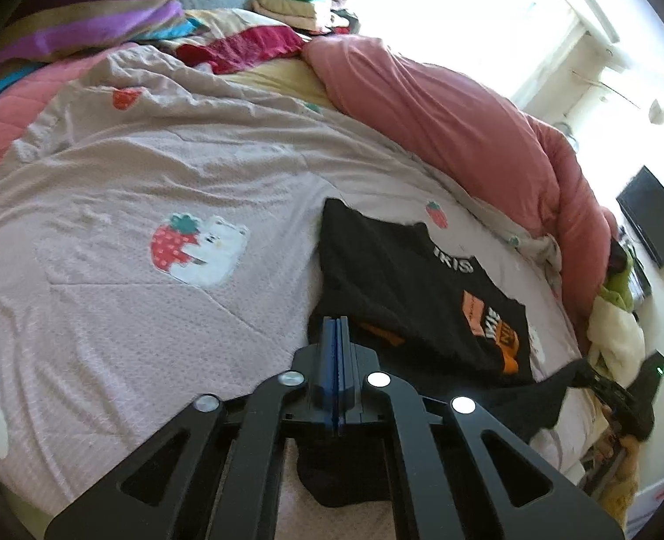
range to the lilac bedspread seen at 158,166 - 24.2 centimeters
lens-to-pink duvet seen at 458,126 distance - 47.4 centimeters
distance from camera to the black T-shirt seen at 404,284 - 29.2 centimeters
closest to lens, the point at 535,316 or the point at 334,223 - the point at 334,223
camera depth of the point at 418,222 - 39.6 centimeters
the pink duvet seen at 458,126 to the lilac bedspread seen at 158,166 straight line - 55.3 centimeters
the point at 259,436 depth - 5.6 centimeters
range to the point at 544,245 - 57.1 centimeters
